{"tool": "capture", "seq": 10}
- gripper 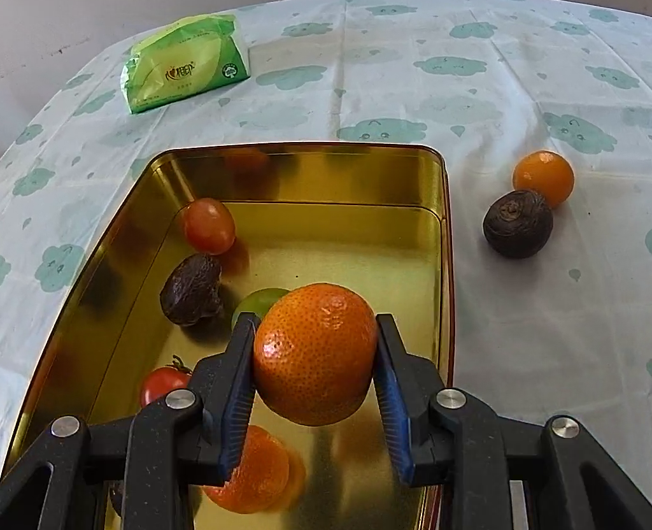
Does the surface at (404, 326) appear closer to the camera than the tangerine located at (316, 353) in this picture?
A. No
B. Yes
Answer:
A.
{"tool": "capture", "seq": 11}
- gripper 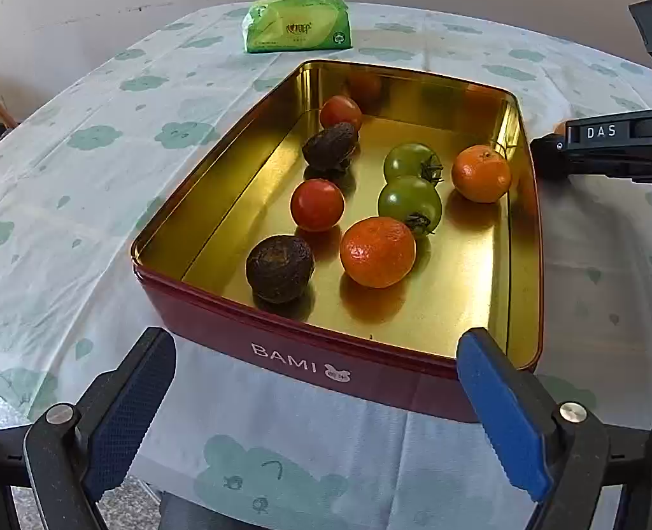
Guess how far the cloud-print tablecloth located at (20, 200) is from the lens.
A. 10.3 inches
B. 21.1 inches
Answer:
A.
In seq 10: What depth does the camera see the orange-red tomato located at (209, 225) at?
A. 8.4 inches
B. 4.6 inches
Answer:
A.
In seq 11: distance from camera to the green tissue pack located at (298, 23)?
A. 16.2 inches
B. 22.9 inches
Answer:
A.
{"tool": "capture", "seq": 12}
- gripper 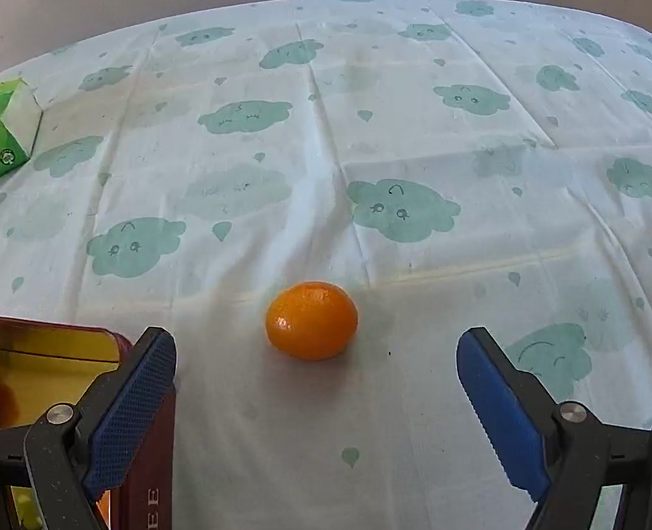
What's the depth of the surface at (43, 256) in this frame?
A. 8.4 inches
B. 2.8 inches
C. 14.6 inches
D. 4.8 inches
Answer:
A.
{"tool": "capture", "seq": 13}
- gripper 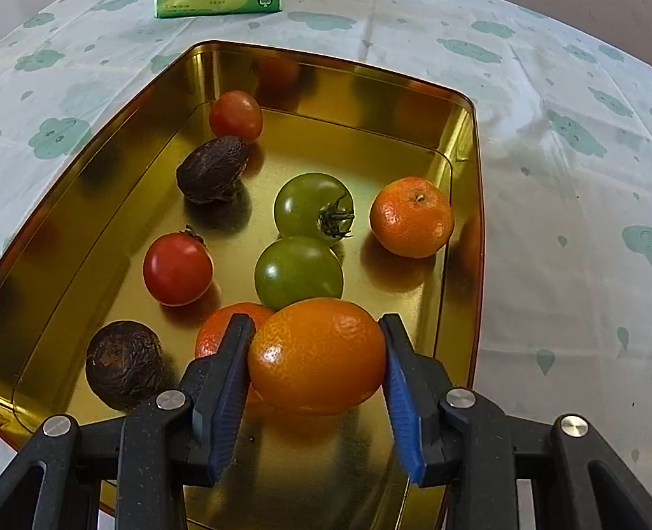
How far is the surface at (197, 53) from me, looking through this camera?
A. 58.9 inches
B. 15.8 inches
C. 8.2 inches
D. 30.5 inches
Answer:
C.
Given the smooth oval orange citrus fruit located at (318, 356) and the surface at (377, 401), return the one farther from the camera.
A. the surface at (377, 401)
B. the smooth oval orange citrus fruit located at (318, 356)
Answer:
A.
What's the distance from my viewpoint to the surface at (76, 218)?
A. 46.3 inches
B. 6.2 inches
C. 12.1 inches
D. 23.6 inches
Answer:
B.
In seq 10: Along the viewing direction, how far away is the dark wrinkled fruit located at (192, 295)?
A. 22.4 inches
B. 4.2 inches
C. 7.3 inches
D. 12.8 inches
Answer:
C.
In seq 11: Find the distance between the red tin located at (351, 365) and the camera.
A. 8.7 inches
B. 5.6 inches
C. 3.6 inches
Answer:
B.
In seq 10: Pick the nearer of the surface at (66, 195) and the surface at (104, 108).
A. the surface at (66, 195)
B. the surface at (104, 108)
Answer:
A.
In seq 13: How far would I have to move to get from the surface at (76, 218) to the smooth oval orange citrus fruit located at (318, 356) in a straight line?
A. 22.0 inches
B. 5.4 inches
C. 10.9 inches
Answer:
B.
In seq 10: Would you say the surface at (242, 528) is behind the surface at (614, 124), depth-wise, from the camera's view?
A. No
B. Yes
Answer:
A.
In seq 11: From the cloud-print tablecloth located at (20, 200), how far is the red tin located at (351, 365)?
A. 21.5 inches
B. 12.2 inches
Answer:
B.
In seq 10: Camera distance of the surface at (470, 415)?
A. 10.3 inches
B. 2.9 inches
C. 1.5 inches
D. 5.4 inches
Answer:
B.
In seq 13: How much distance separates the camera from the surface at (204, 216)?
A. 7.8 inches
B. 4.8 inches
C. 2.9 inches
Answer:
A.
